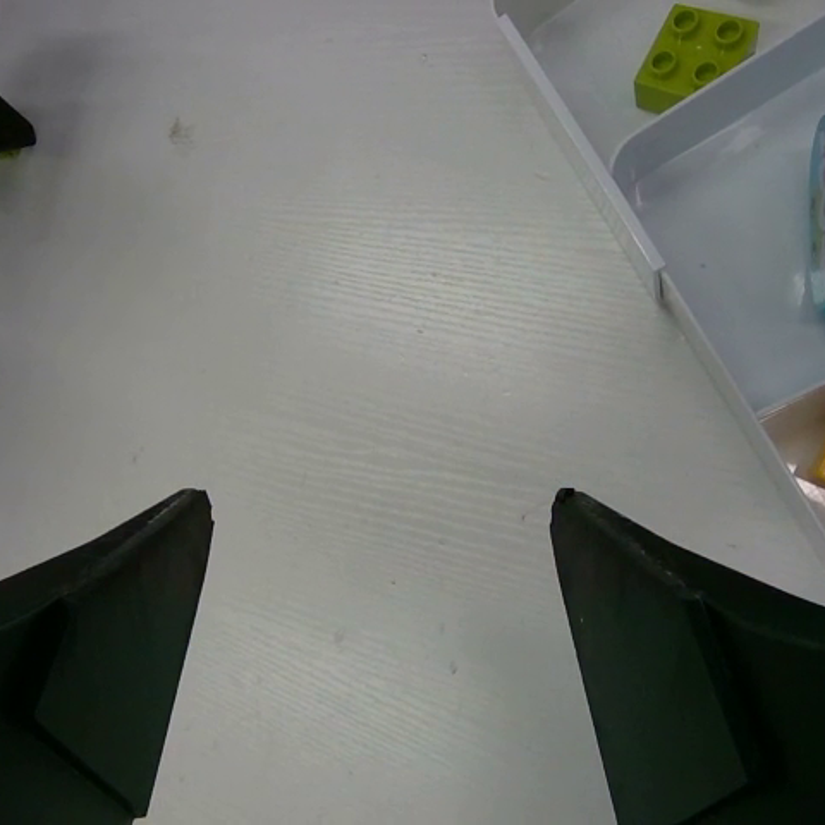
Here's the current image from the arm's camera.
Is the white divided tray at (727, 224) still farther away than 200 millimetres along the line the tool tip is pointing?
1: Yes
2: No
2
